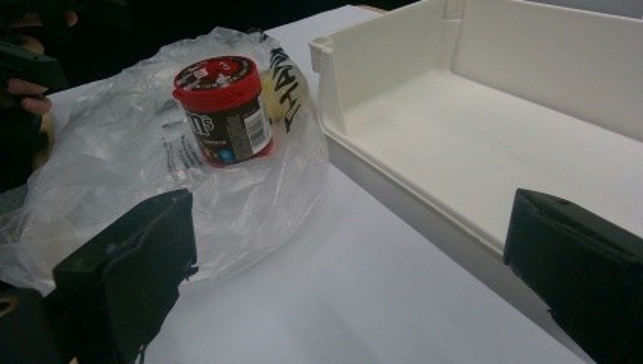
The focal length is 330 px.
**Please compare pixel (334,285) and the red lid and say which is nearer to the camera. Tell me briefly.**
Pixel (334,285) is the nearer one.

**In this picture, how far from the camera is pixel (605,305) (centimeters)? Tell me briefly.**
Its depth is about 6.3 cm.

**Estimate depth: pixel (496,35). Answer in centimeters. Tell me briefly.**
Looks like 32.1 cm.

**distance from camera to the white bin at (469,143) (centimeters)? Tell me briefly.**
Depth: 28.1 cm.

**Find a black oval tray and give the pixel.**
I don't see a black oval tray.

